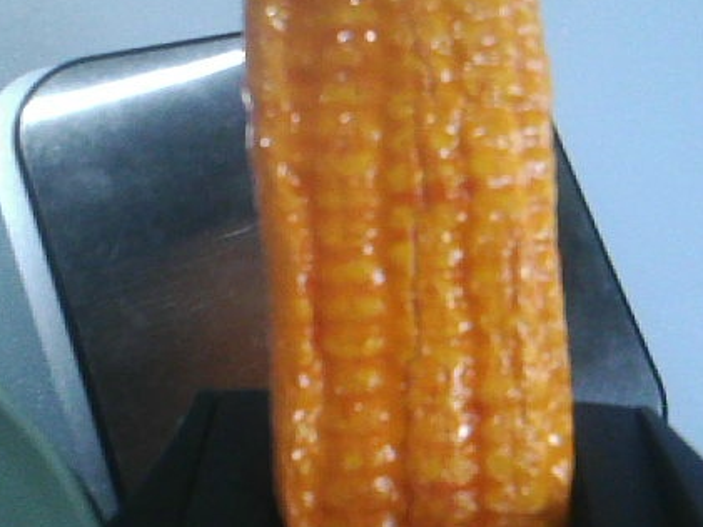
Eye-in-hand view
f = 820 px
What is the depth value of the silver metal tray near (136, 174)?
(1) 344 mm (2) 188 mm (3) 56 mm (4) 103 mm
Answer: 2
